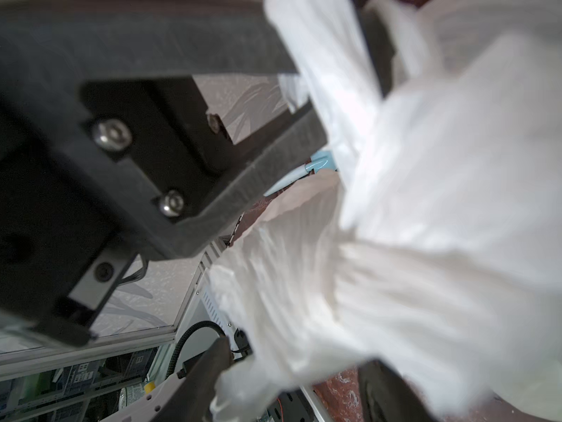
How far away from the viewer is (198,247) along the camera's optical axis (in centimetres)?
7.7

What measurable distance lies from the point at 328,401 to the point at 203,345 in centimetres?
23.7

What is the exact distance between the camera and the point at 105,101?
0.06m

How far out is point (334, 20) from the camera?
0.05 metres

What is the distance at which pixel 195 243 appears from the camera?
7.6 centimetres

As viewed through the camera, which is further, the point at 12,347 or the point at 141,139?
the point at 12,347

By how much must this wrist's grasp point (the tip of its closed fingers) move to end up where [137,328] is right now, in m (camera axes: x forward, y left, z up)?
(0.532, 0.374, -0.231)

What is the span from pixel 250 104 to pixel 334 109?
1.645 feet

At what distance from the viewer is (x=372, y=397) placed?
0.08 meters

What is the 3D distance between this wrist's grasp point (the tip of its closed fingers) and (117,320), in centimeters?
65.7

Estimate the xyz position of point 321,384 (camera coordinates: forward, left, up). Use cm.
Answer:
(34.4, -6.0, -23.7)

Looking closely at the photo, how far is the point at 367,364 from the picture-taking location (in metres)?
0.08

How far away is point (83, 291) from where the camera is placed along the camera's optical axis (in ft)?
0.23

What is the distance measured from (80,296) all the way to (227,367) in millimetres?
53

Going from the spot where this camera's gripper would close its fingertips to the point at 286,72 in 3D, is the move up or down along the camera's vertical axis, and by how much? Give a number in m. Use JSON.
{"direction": "up", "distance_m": 0.079}

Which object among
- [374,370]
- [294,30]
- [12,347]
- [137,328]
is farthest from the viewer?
[137,328]

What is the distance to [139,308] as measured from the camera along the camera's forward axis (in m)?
0.60

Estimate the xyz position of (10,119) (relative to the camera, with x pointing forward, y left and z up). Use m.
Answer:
(0.053, 0.057, 0.018)

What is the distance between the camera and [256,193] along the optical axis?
0.07 m

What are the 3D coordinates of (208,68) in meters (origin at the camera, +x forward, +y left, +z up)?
(0.051, 0.015, 0.028)

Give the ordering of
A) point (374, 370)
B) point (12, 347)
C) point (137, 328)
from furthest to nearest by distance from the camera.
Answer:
point (137, 328)
point (12, 347)
point (374, 370)

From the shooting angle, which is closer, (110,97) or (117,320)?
(110,97)

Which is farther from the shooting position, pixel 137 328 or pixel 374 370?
pixel 137 328

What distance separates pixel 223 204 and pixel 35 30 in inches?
1.84

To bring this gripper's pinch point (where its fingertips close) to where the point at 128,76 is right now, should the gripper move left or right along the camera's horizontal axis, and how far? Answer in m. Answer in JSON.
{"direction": "left", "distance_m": 0.036}

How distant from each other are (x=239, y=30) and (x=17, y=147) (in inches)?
2.16

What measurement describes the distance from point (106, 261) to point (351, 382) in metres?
0.35
